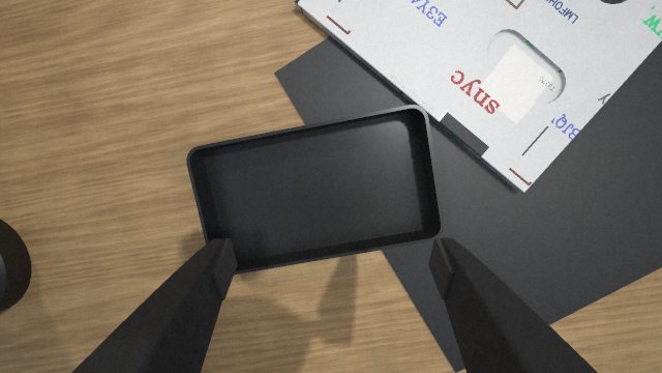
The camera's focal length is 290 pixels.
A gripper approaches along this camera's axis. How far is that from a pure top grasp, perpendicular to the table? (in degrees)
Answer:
7 deg.
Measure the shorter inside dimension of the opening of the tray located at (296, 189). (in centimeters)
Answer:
9.2 cm.
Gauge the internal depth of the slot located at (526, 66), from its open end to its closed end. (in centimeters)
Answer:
0.3 cm.
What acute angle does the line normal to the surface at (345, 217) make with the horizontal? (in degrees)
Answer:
90 deg.
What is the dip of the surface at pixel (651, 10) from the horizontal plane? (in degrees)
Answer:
0 deg.
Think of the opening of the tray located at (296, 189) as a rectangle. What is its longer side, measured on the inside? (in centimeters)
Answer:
16.7 cm.
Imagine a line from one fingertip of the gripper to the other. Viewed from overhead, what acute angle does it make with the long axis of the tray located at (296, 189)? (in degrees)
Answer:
10 deg.
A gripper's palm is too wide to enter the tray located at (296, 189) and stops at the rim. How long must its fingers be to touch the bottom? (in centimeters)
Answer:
2.2 cm.
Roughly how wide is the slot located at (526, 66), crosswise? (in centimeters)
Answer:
2.8 cm.
